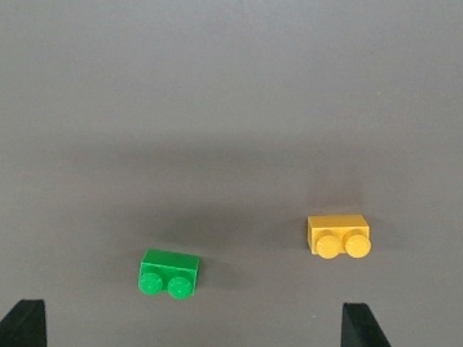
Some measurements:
Q: Would the glossy yellow block remain out ahead of the end effector after it moves 17 centimetres forward?
A: Yes.
Q: Would the green two-stud brick remain out ahead of the end effector after it moves 20 centimetres forward?
A: Yes.
Q: Left or right: which way must the jaws travel to line up with the green two-stud brick?
A: Left.
Q: gripper has to go left to reach the glossy yellow block?
A: No.
